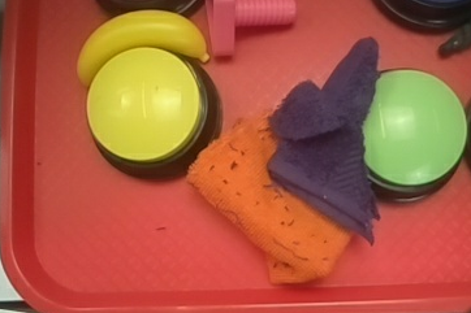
To move the view from the yellow button at pixel <143, 95> over to the green button at pixel <415, 124>, should the frame pan left or right? Answer in JSON. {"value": "right"}
If a scanner swept across the photo starting from its right edge, which would it reach first, the yellow button at pixel <143, 95> or the green button at pixel <415, 124>? Answer in JSON. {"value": "the green button"}
Suppose the photo fades out column by column, beginning on the right. Is the purple cloth at pixel <316, 164> gone before the middle of the picture? Answer in JSON. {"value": "yes"}
